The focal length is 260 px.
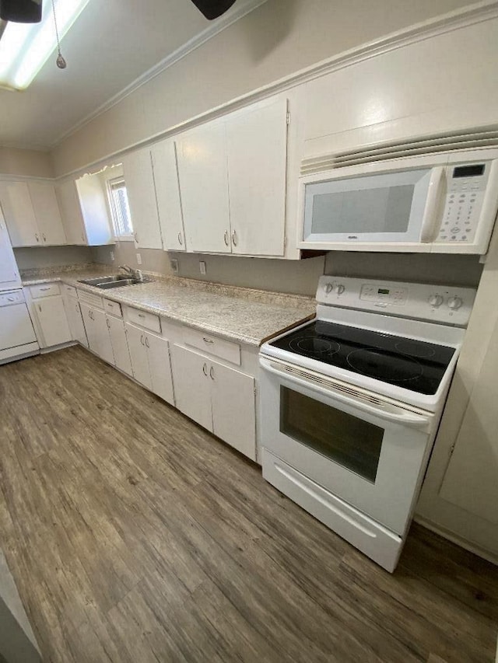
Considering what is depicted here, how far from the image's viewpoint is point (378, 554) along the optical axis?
1.20 metres

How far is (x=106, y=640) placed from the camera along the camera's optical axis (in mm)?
1029

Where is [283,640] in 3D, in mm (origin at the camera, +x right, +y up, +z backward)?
(134, -1195, -1024)

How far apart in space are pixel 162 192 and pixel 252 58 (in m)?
1.02

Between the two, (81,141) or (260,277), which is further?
(81,141)

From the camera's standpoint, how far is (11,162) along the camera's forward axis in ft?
11.2

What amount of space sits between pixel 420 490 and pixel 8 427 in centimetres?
300

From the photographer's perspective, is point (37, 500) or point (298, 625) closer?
point (298, 625)

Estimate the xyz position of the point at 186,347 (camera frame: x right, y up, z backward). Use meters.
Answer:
(-0.44, -0.12, -1.87)

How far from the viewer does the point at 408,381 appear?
1011 mm

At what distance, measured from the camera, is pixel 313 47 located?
1.31 meters

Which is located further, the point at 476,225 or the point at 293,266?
the point at 293,266

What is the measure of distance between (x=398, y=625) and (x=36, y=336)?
4195 millimetres

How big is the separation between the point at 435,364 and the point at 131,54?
273cm

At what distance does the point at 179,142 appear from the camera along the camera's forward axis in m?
1.85

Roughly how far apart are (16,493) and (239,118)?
262cm

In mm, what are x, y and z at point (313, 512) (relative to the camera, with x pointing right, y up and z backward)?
(346, -966, -1411)

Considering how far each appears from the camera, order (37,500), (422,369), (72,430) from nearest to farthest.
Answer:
(422,369), (37,500), (72,430)

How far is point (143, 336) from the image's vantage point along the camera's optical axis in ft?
7.34

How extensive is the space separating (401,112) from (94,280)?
128 inches

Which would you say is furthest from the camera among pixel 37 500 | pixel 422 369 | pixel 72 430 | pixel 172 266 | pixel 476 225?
pixel 172 266

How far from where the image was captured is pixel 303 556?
1.29 meters

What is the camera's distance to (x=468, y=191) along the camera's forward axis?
89cm
